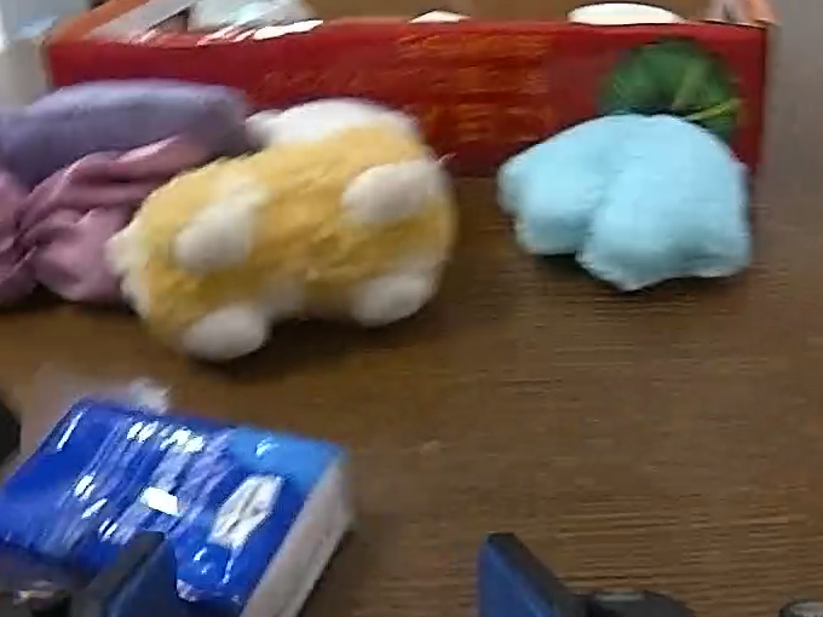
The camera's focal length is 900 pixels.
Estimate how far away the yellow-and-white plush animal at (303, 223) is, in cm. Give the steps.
Actual span ≈ 10.7 cm
Edge pixels: (112, 266), (450, 191)
Apparent span = √((450 - 112)² + (266 - 191)²) = 346 px
Distance from the camera = focal length × actual span / apparent span = 900 × 10.7 / 346 = 27.8 cm
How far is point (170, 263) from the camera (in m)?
0.26
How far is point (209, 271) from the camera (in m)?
0.26
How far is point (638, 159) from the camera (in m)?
0.29
